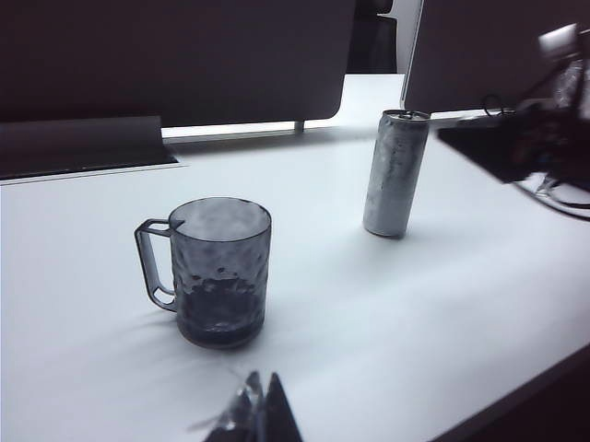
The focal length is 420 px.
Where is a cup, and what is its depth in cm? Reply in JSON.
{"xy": [204, 230], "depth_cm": 34.7}
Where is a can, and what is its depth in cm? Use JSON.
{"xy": [402, 133], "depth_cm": 45.7}
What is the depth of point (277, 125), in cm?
91.5
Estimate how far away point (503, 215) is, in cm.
61.1
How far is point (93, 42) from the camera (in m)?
0.641
